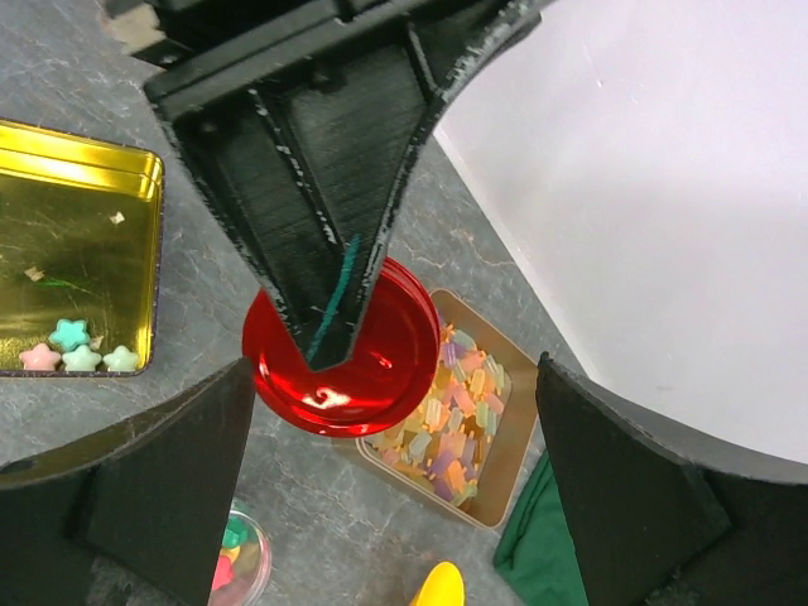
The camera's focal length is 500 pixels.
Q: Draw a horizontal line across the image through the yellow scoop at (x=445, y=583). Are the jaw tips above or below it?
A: above
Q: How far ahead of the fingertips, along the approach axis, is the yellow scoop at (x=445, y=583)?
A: 14 mm
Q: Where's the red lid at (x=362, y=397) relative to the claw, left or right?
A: left
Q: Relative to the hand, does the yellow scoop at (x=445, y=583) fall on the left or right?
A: right
